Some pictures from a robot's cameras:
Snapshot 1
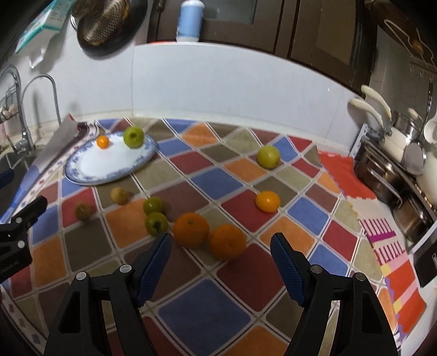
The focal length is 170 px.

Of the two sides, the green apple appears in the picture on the left.
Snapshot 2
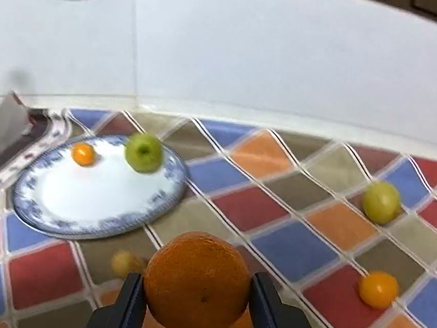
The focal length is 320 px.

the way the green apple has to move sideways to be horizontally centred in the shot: right.
